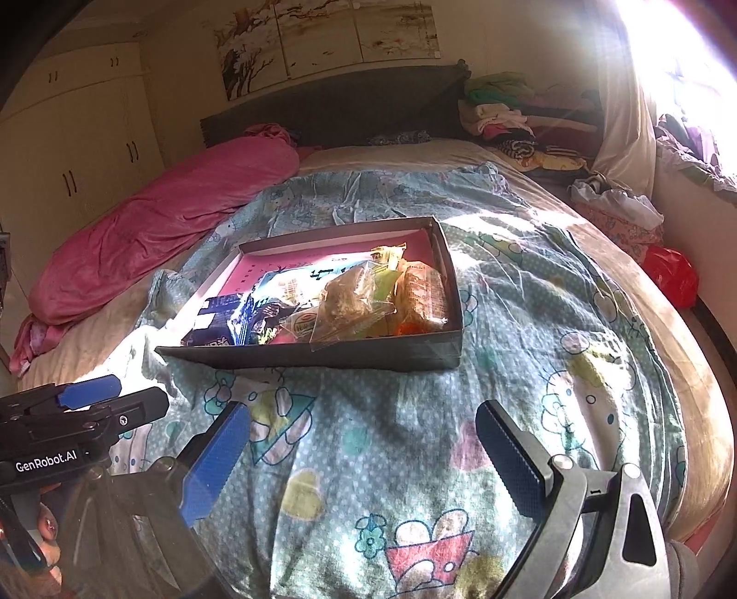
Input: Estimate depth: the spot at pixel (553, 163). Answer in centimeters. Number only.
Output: 112.2
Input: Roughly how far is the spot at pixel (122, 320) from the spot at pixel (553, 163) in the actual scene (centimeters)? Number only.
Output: 187.7
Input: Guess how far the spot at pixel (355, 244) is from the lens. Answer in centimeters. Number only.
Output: 38.3
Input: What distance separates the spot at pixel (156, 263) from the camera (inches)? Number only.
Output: 21.9
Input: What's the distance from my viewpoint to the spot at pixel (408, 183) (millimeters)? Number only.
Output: 587
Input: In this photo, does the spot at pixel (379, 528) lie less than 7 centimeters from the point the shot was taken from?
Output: nope
